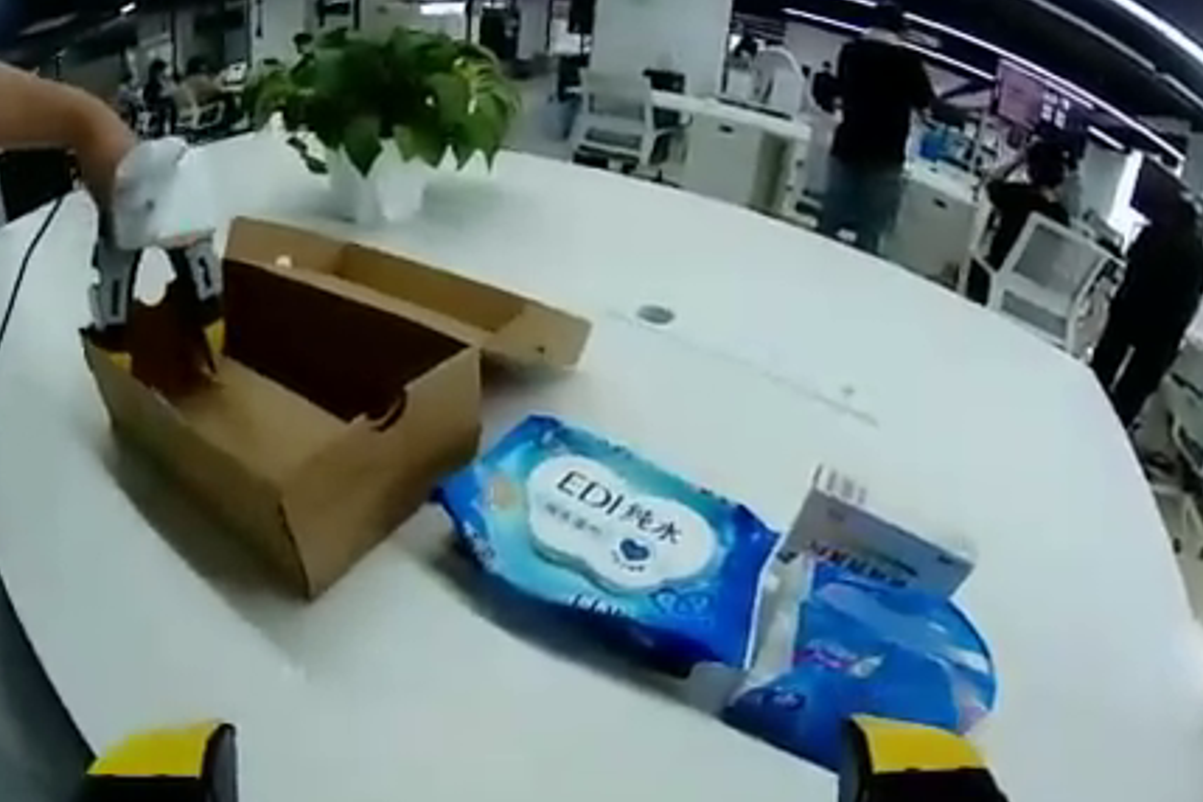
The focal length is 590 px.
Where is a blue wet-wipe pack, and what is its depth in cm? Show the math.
Pixel: (562, 511)
Endpoints: (464, 468), (755, 614)
Size in the image = √((755 - 464)² + (614 - 468)²) = 326 px
True size ≈ 17.4 cm
Depth = focal length × true size / size in the image = 590 × 17.4 / 326 = 31.5 cm
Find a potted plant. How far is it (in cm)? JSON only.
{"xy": [374, 110], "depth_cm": 62.9}
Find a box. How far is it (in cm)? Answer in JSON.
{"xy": [865, 537], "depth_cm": 30.5}
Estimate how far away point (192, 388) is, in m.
0.446
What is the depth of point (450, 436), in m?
0.358
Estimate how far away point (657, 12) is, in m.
4.150
